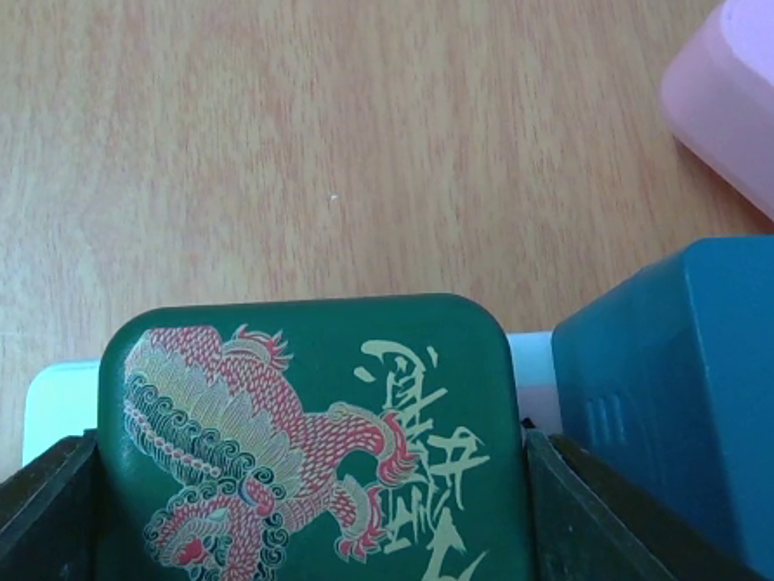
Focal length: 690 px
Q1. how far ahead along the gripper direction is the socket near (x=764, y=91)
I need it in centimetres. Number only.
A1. 6.7

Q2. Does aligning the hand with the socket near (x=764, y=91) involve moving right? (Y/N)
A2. Y

